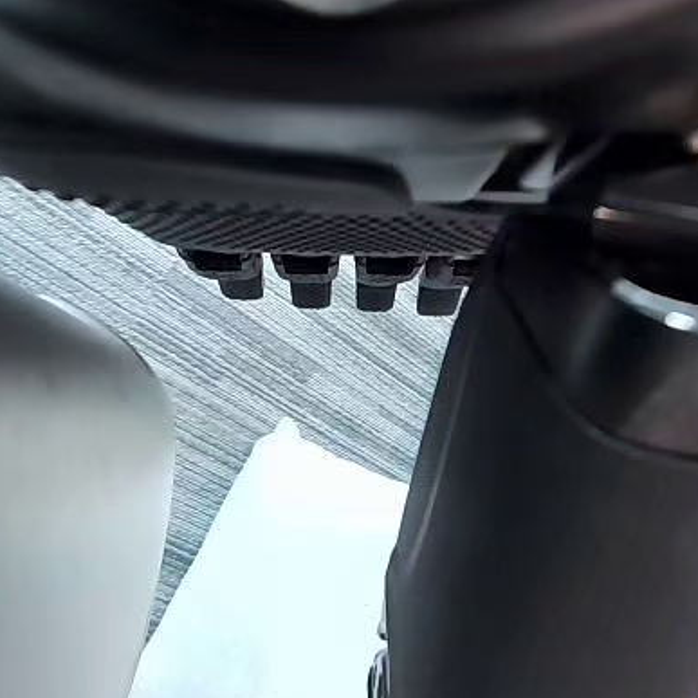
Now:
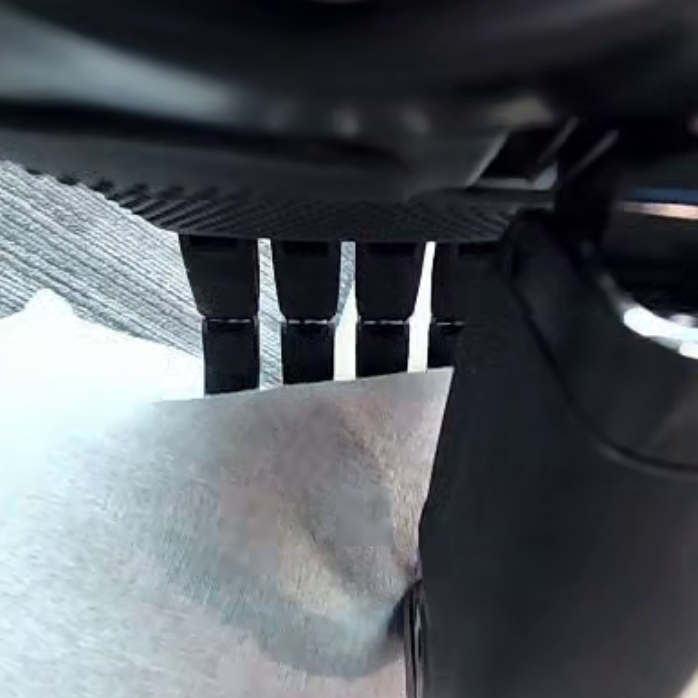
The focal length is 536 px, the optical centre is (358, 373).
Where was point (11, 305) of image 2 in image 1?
[262, 423]
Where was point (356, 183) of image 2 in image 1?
on the gripper
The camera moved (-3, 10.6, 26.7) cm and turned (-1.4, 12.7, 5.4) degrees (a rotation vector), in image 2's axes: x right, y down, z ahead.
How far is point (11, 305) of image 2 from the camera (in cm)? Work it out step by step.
Match in image 1: (262, 423)
Lens distortion: small
With the camera's turn undone = (262, 423) rotated by (1.4, -12.7, -5.4) degrees = (138, 428)
Disparity in x = 138 - 11 = 127 px
Pixels from centre = 138 - 358 = -220 px
Depth = (focal length · move right - pixels from centre · move ahead) / disparity = (536 · (-3) - (-220) · 26.7) / 127 = (-1608 - (-5874)) / 127 = 4266 / 127 = 33.6 cm
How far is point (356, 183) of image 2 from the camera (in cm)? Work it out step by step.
Match in image 1: it moves with the camera, so can't triangulate
Depth ≈ 6.1 cm
